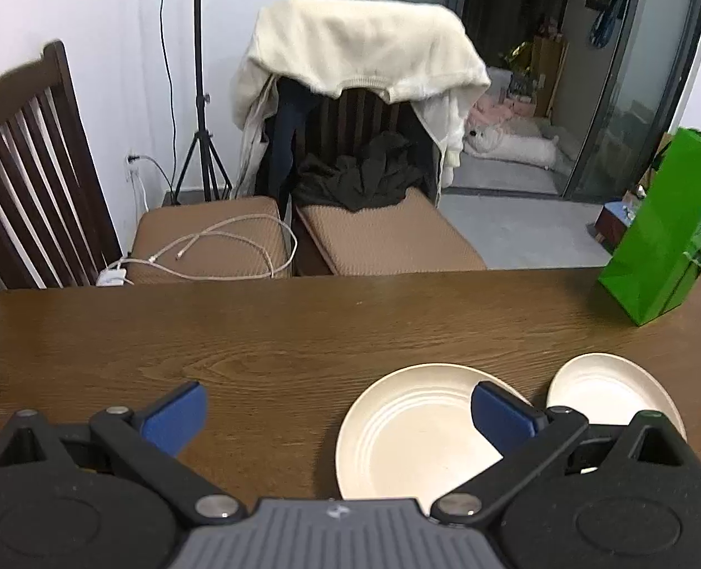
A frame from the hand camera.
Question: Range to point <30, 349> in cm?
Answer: 37

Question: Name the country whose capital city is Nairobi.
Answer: Kenya

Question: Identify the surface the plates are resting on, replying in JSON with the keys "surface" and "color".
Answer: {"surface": "wooden table", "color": "brown"}

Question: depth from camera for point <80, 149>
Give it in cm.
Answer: 73

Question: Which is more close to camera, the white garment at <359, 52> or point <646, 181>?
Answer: white garment at <359, 52>

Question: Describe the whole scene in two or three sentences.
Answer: Two cream-colored plates sit on a brown wooden table, with a green bag or box near the right edge and a dark gripper with blue pads in the foreground. Behind the table are wooden chairs with brown seats, one holding a white cable and another draped with a cream garment and with dark cloth on its seat. A tripod stands by the white wall, and a glass door at the back opens onto an area with a white plush toy and other items.

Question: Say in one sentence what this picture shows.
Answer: A gripper with blue pads is held over a wooden table with two pale plates and a green bag or box, with chairs and clothing behind it.

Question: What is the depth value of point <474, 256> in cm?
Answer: 101

